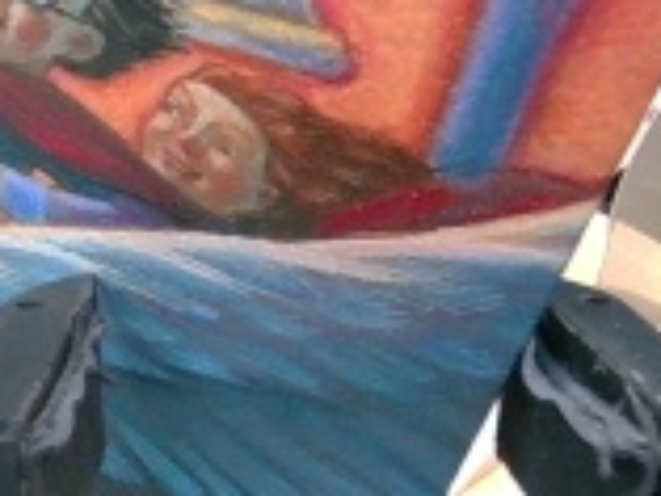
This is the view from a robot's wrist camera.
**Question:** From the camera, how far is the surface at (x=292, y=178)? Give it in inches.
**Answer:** 3.1

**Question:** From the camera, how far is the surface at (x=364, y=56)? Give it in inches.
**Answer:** 3.4

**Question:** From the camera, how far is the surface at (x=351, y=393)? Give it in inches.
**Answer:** 3.4

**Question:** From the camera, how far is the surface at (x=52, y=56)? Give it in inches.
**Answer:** 3.7

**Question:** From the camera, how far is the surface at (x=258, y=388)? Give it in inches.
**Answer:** 3.5

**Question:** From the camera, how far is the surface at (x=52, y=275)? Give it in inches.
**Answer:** 3.5

